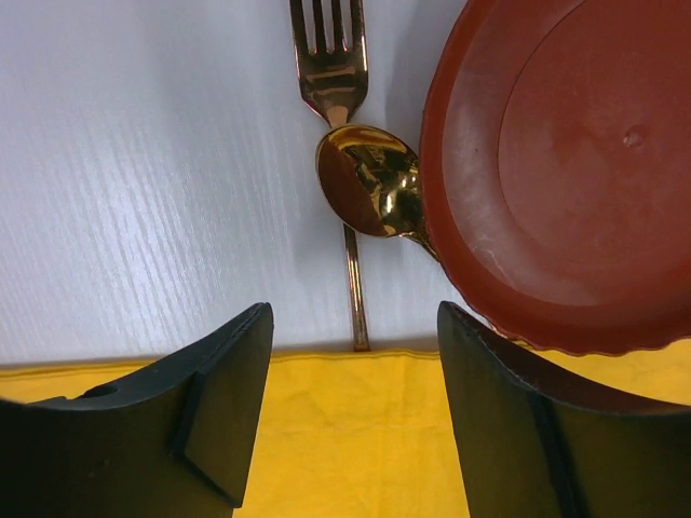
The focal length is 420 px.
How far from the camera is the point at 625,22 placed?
0.463ft

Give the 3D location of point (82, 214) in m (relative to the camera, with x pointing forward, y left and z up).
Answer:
(0.156, 0.101, 0.017)

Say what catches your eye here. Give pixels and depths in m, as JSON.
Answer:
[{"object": "plate", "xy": [561, 162], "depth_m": 0.159}, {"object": "gold fork", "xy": [329, 65], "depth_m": 0.141}, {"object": "table", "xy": [140, 162], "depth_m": 0.151}]

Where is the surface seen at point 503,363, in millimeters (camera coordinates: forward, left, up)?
(90, -33, -22)

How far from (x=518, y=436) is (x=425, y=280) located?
0.105m

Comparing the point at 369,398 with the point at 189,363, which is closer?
the point at 189,363

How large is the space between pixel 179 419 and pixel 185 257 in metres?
0.104

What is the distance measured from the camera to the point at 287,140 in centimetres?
15.1

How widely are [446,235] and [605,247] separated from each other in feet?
0.237

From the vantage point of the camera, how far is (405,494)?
22.7 centimetres

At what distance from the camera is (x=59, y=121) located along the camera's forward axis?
14.3 cm

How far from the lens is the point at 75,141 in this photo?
0.146 m

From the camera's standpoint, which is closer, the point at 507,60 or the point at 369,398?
the point at 507,60

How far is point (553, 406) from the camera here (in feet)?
0.201

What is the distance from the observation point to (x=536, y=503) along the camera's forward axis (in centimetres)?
7.2

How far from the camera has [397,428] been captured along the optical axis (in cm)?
20.7

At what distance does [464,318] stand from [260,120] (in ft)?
0.315

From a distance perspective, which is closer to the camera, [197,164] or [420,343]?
[197,164]
